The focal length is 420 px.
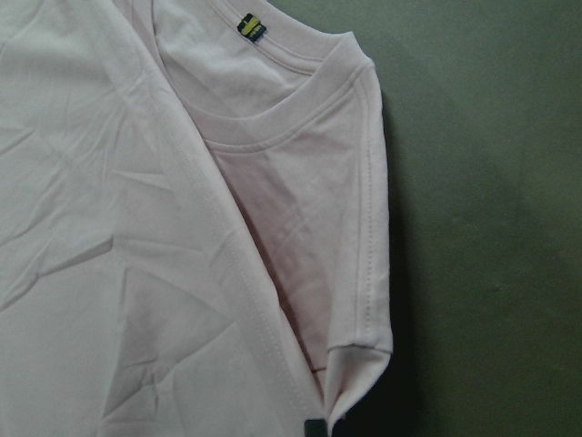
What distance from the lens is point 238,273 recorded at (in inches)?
8.41

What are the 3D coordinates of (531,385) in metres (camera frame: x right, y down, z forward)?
(0.104, 0.073, 0.182)

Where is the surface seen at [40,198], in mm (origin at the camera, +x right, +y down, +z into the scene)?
(-180, -13, 301)

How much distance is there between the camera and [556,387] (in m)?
0.178

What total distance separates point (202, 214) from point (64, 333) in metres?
0.136

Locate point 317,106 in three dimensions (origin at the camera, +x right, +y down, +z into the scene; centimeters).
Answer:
(1.4, -6.0, 22.8)

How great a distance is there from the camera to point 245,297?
20.9 cm

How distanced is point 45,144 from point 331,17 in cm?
22.0

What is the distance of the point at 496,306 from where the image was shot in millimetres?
190

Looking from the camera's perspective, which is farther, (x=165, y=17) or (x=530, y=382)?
(x=165, y=17)

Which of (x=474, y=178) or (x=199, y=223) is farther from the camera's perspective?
(x=199, y=223)

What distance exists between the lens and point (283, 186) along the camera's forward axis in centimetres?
23.2

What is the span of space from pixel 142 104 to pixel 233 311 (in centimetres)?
14.6

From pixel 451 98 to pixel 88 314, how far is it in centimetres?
25.2

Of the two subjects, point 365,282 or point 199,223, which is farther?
point 199,223

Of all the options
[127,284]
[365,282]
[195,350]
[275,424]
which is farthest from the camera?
[127,284]

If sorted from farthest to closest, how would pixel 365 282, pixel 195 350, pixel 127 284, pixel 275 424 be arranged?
pixel 127 284, pixel 195 350, pixel 275 424, pixel 365 282

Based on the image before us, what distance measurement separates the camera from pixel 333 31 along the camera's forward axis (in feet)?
0.755

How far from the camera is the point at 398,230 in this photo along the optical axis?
8.20 inches

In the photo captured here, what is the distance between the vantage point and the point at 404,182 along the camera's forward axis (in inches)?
8.24

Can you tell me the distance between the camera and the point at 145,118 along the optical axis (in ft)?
0.874

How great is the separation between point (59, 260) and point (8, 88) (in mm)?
148

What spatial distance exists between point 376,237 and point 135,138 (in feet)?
0.563
